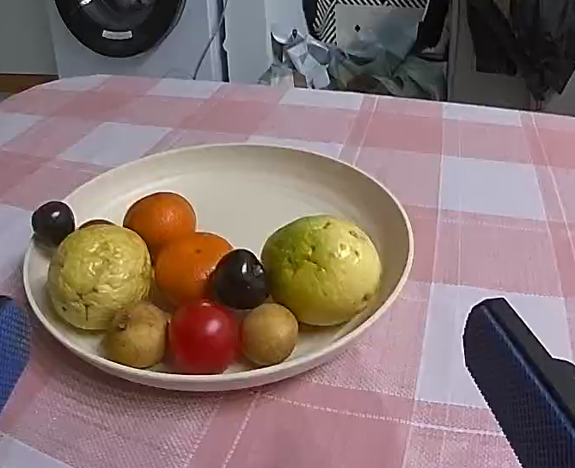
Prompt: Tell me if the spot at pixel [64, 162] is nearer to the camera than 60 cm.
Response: yes

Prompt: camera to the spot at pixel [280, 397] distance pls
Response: 21.4 cm

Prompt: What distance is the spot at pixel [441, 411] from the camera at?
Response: 20.5 cm

